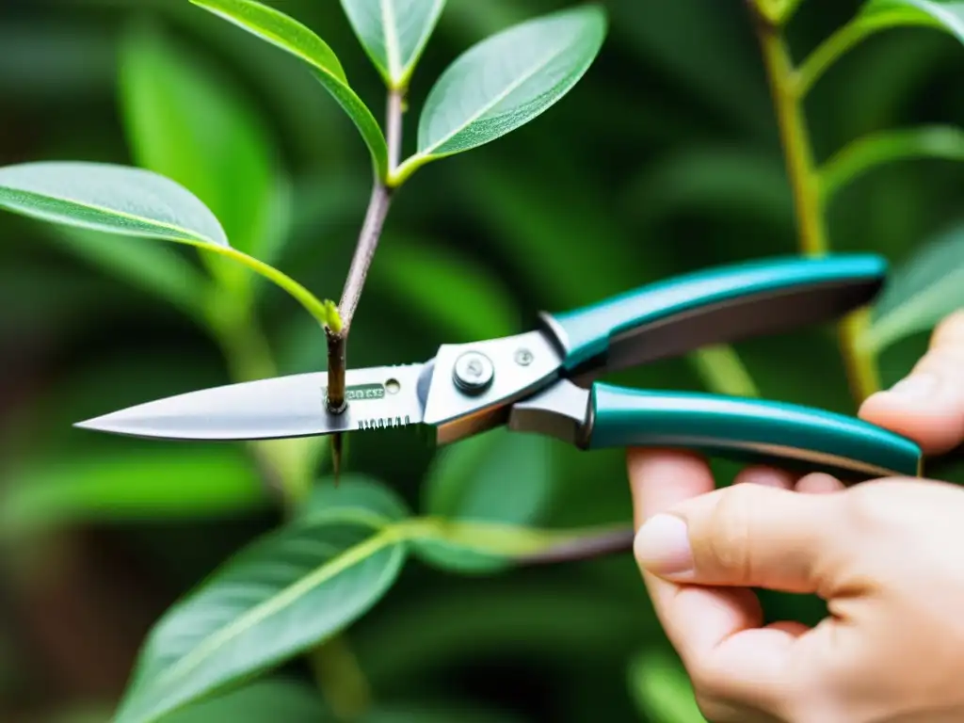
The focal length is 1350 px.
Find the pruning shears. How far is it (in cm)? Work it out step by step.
Location: (573, 388)
Endpoints: (82, 423), (909, 440)
Apparent span = sqrt((909 - 82)^2 + (440 - 423)^2) = 827 px
Physical span ≈ 19.5 cm
Depth = focal length * physical span / apparent span = 1350 * 19.5 / 827 = 31.8 cm
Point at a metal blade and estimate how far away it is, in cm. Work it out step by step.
Location: (280, 408)
Endpoints: (74, 425), (425, 393)
Apparent span = sqrt((425 - 74)^2 + (425 - 393)^2) = 352 px
Physical span ≈ 8.0 cm
Depth = focal length * physical span / apparent span = 1350 * 8.0 / 352 = 30.7 cm
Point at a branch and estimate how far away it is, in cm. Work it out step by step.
Location: (811, 194)
Endpoints: (765, 26), (864, 396)
Apparent span = sqrt((864 - 765)^2 + (396 - 26)^2) = 383 px
Physical span ≈ 10.3 cm
Depth = focal length * physical span / apparent span = 1350 * 10.3 / 383 = 36.3 cm
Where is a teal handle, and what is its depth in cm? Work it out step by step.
Location: (714, 309)
Endpoints: (557, 340), (884, 271)
Apparent span = sqrt((884 - 557)^2 + (340 - 271)^2) = 334 px
Physical span ≈ 8.3 cm
Depth = focal length * physical span / apparent span = 1350 * 8.3 / 334 = 33.5 cm
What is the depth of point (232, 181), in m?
0.409
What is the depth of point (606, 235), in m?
0.477
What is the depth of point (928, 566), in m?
0.283
